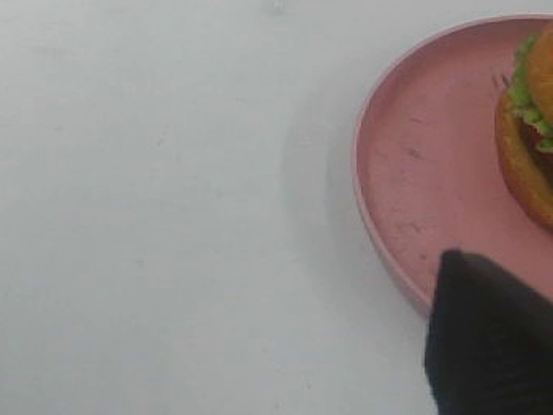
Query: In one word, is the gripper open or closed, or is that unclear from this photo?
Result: Unclear
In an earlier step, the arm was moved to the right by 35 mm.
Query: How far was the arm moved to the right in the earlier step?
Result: 35 mm
Query: Determine the left-right offset of the round pink plate @ (x=428, y=154) from the fingertips. Roughly is fine.
Result: For the round pink plate @ (x=428, y=154): 0.12 meters right.
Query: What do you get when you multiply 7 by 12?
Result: 84
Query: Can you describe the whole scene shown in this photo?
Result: A round pink plate with dark scuff marks sits on a pale, whitish surface, partly cut off by the right edge. On it is a burger-like item with an orange-brown bun and green lettuce. A dark gripper finger reaches in from the lower right, and the left side of the surface is mostly empty.
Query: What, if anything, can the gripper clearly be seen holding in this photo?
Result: Nothing clearly visible
